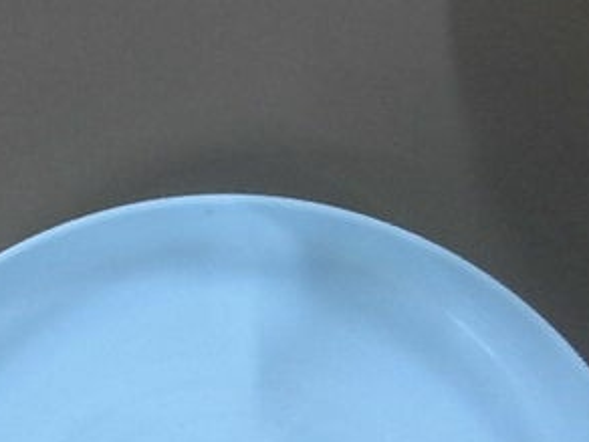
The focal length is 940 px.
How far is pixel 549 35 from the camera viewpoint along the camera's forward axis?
0.699ft

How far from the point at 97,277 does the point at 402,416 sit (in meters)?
0.073

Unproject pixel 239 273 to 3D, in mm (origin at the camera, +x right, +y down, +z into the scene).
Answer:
(-12, 11, 204)

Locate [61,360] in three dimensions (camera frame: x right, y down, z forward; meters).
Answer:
(-0.051, 0.030, 0.202)

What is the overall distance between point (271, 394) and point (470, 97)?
0.079m

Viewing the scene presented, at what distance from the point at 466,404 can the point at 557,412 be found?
1.9 centimetres

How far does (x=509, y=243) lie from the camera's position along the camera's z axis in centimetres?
21.5

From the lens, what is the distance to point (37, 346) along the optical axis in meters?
0.200

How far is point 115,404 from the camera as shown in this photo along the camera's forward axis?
8.05 inches

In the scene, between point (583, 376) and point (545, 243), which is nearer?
point (583, 376)

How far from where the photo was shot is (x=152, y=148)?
0.206 metres

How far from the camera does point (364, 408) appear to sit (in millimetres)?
210

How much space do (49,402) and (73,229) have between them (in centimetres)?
4.3

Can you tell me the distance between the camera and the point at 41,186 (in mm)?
204

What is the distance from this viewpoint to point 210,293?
0.205m

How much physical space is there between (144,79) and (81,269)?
44 millimetres

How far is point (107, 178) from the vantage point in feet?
0.672

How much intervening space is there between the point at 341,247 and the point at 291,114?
3.3 cm

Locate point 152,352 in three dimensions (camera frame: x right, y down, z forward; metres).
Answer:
(-0.031, 0.029, 0.205)
